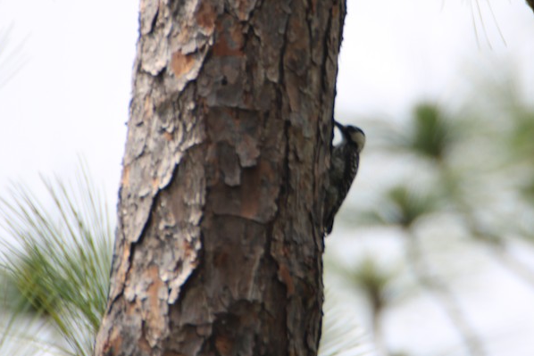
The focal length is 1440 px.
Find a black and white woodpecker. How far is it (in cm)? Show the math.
Pixel: (342, 170)
Edges: (326, 233), (354, 126)
Span in pixels = sqrt((354 - 326)^2 + (233 - 126)^2) = 111 px
Real span ≈ 20.2 cm
Depth = focal length * real span / span in pixels = 1440 * 20.2 / 111 = 262.1 cm
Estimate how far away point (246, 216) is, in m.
1.633
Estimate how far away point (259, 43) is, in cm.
169.3
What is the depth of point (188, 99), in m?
1.677
